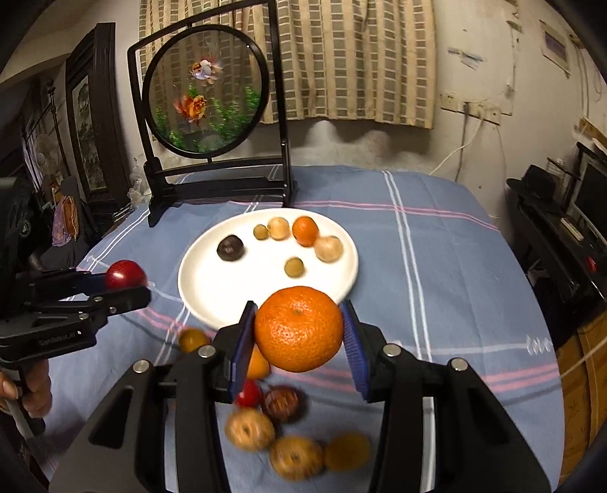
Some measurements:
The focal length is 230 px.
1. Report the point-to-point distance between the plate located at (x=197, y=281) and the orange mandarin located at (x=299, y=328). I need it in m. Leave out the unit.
0.272
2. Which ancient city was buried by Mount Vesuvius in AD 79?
Pompeii was buried by the eruption of Mount Vesuvius in AD 79.
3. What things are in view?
A table with a blue cloth, a white plate, various round fruits, a decorative screen, a curtain and black grippers are in view.
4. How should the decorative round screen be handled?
Hold it by its frame and keep it upright, without pressing on the round panel.
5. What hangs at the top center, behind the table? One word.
Curtain
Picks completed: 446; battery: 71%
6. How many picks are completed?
446 picks
